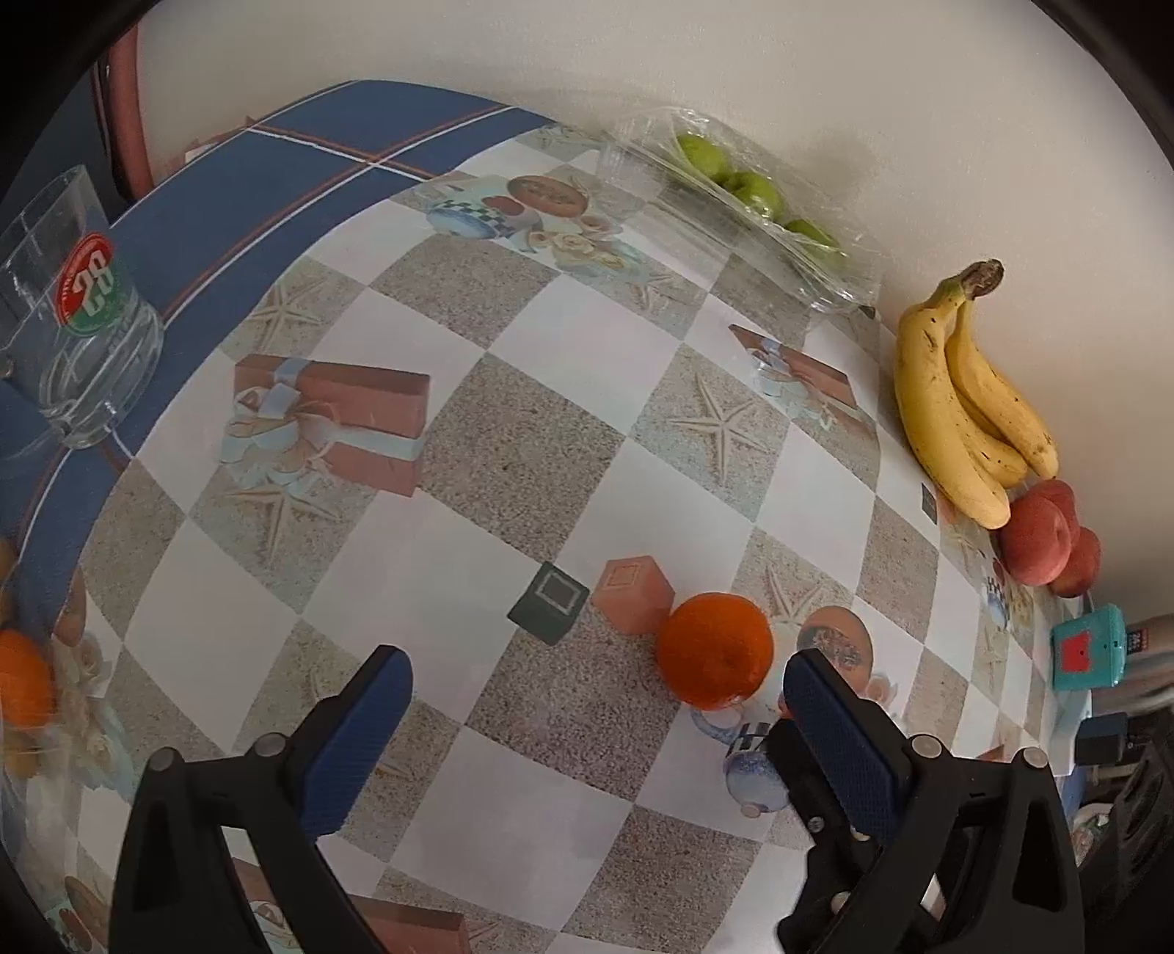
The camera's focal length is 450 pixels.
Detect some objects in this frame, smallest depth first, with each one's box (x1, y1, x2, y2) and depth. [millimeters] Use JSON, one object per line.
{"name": "orange fruit", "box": [656, 592, 774, 710], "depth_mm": 128}
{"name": "clear plastic bag", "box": [598, 107, 887, 313], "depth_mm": 193}
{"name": "yellow banana", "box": [894, 260, 1010, 529], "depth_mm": 210}
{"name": "green apple", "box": [724, 170, 784, 219], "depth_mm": 229}
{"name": "green apple", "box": [677, 133, 731, 186], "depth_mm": 230}

